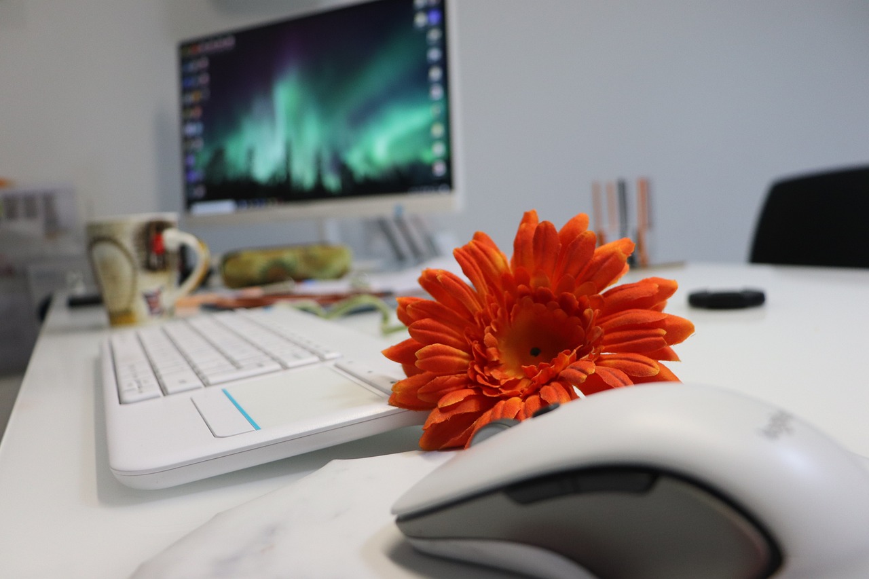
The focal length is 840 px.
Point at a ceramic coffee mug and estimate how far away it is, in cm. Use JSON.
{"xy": [142, 265], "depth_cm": 73.5}
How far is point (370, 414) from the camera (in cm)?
38.5
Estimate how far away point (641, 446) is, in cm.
27.9
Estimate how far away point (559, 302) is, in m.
0.378
